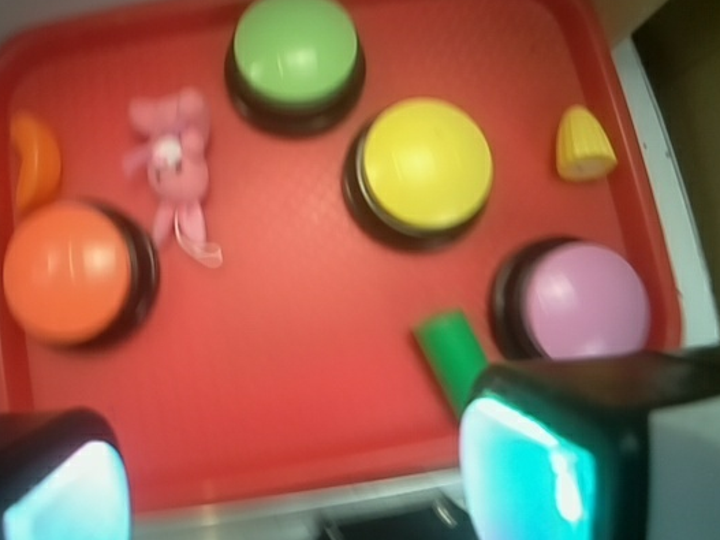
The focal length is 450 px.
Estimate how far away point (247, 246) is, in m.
0.270
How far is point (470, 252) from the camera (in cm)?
27.3
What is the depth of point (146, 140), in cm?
27.8
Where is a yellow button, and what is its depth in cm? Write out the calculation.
Pixel: (425, 160)
Edges: (378, 116), (474, 213)
Apparent size = sqrt((474 - 378)**2 + (213 - 116)**2) = 136 px
True size ~ 7.3 cm
Distance = focal length * true size / apparent size = 450 * 7.3 / 136 = 24.2 cm
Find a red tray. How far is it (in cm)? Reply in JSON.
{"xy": [271, 378], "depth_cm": 26.2}
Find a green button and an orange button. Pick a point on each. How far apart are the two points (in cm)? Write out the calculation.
Green button: pixel (295, 44), depth ~ 24.7 cm
Orange button: pixel (67, 270), depth ~ 23.7 cm
Offset in the image plane ~ 17.5 cm
Depth offset = 24.7 - 23.7 = 1.0 cm
Distance = sqrt(offset in the image plane**2 + depth offset**2) = sqrt(17.5**2 + 1.0**2) = 17.5 cm
